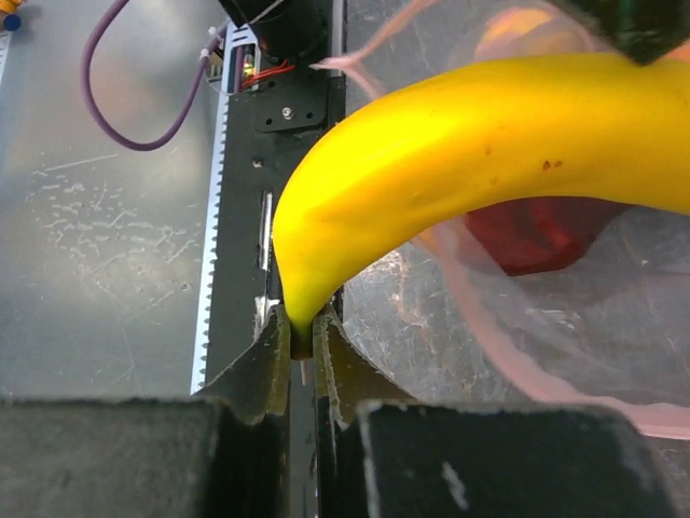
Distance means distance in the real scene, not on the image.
Please determine how far apart the spot at <188, 73> and the spot at <151, 223> are. Roughly is fine. Around 169 millimetres, point to point.
Tell me how far into the scene the spot at <224, 326> sits, measured from the camera. Roughly is fine. The camera is 399 millimetres from the spot at <224, 326>.
Which is closer to where the photo was taken from, the spot at <554, 64> or the spot at <151, 223>? Looks like the spot at <554, 64>.
How much distance separates the camera from the spot at <311, 63>? Roughly is fine. Around 433 millimetres.
Compared to the spot at <354, 244>, how much farther from the lens is the spot at <460, 386>? Roughly is fine. About 228 millimetres further away.
distance camera the spot at <188, 73>
Roughly is fine. Somewhere near 486 millimetres.
How far is the spot at <460, 386> located from the spot at <311, 63>? Roughly is fine. 311 millimetres or so.
